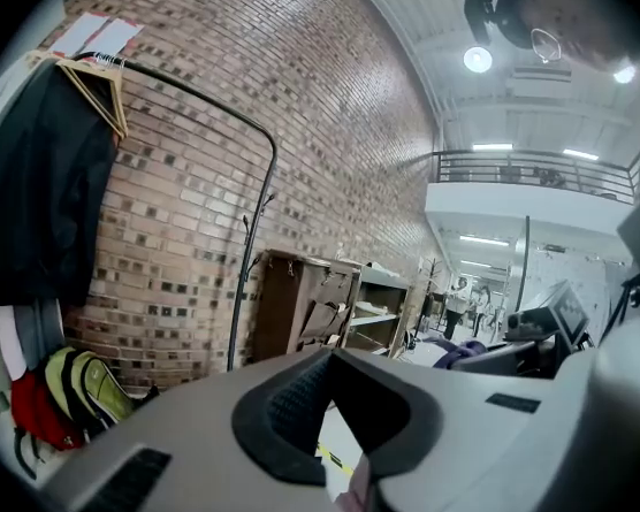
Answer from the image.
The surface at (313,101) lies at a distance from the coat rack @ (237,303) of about 4.6 feet.
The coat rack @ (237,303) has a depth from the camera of 2.3 feet.
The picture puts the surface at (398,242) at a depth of 7.7 feet.
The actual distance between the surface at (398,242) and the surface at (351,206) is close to 4.1 feet.
